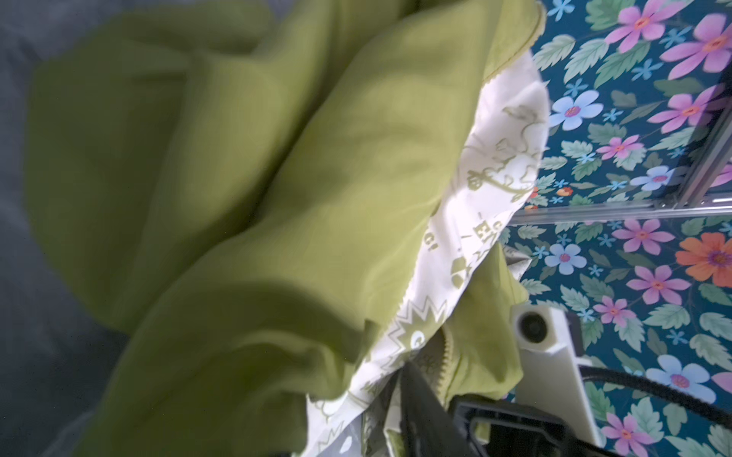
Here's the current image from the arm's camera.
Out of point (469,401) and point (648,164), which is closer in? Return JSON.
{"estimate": "point (469,401)"}
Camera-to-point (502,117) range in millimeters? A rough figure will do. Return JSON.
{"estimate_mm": 146}
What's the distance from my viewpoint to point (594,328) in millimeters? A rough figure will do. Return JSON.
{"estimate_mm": 639}
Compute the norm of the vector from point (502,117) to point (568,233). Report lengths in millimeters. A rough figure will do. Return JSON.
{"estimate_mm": 811}
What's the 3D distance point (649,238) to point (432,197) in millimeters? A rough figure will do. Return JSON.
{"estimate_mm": 895}
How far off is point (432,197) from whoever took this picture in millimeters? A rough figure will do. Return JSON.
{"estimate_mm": 100}
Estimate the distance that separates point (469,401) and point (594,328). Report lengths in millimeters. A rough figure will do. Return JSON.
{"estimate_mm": 748}
